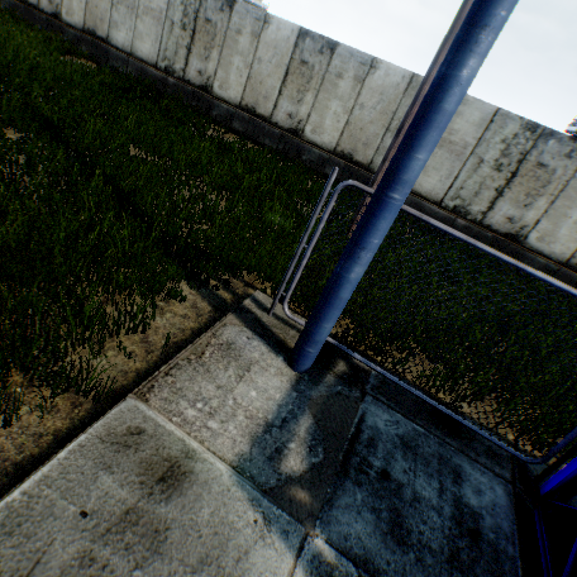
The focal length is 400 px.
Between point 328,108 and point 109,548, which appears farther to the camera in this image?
point 328,108

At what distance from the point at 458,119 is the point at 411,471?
10153 millimetres

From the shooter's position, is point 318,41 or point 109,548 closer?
point 109,548

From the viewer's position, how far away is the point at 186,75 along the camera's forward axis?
13.8 metres

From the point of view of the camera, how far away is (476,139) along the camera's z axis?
11370 mm

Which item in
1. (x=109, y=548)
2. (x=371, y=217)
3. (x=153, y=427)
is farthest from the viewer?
(x=371, y=217)

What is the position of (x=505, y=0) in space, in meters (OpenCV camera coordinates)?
(1.58, -2.12, 2.98)

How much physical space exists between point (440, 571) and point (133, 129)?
10574mm

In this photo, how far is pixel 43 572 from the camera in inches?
100

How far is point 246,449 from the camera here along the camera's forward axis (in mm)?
3834

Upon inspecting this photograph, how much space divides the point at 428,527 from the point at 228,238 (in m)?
4.99

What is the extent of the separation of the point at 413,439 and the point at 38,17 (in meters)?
20.0

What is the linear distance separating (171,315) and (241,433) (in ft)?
6.33

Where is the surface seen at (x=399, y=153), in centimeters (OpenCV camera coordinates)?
(98, -122, 365)

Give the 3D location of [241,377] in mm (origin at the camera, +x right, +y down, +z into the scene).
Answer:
(-544, 982, 4537)

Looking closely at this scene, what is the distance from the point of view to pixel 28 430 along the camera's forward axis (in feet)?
11.0

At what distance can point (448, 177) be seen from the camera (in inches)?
472

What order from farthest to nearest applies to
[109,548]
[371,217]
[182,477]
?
[371,217], [182,477], [109,548]

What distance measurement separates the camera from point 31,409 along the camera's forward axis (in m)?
3.44

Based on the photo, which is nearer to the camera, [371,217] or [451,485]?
[371,217]

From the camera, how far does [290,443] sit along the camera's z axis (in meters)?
4.09

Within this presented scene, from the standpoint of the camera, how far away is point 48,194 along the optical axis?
598 cm

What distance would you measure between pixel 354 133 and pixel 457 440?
9.93m
